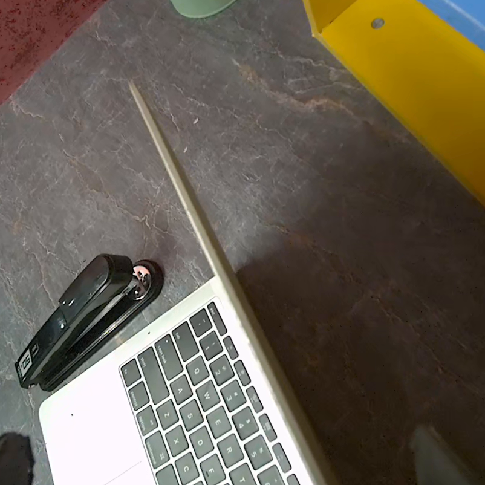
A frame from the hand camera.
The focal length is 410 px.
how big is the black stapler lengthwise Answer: Best guess, 147 millimetres.
